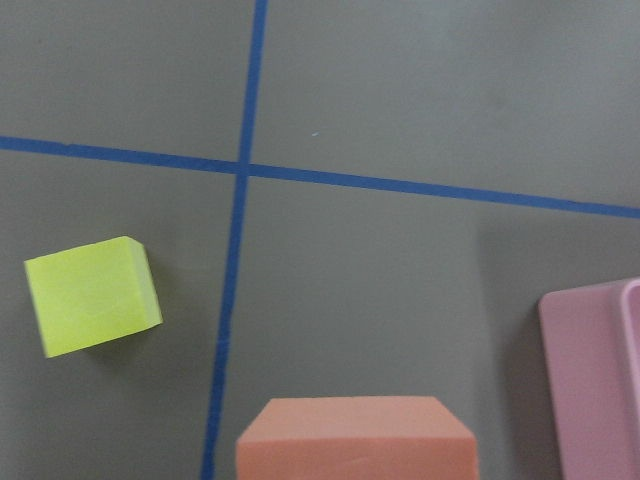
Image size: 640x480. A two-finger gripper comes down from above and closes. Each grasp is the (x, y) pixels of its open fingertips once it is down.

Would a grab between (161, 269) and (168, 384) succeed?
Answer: No

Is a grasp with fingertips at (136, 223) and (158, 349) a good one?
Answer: Yes

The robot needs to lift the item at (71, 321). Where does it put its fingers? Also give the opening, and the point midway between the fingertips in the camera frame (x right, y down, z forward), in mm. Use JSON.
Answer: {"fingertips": [[83, 238], [95, 363]], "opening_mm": 85, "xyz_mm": [-157, 39, 316]}

